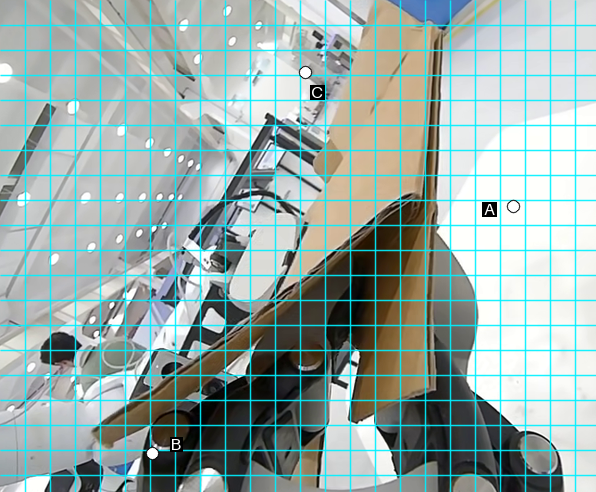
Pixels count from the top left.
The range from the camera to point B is eight centimetres.
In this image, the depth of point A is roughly fifty-one centimetres.
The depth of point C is six hundred twenty-two centimetres.
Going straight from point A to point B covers fifty-six centimetres.
